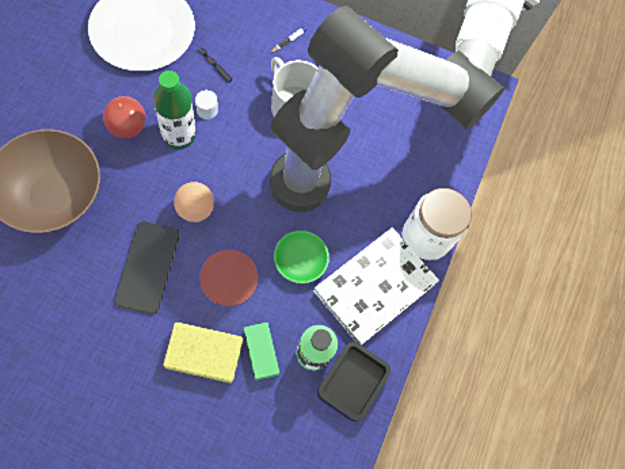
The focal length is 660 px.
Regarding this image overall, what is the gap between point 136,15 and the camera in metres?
1.260

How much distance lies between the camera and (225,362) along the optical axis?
40.34 inches

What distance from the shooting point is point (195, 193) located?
107.8 centimetres

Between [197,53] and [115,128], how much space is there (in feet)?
0.772

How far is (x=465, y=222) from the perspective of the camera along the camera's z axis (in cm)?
104.9

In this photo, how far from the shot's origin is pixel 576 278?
2.142 meters

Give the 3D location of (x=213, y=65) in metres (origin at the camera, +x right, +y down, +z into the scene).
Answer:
(-0.185, -0.316, 1.239)

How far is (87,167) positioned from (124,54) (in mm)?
247

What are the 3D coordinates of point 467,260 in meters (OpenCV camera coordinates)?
(0.488, 0.084, 2.125)

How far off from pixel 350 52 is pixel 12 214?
62.2 cm

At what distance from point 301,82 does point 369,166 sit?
0.657 ft

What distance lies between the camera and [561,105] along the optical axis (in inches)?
93.14

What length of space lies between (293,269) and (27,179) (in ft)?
1.580

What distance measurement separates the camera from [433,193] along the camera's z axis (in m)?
1.061

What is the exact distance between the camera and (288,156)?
1.045 meters

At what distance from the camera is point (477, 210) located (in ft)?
7.186

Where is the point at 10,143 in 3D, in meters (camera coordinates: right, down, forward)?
(-0.501, -0.152, 1.080)
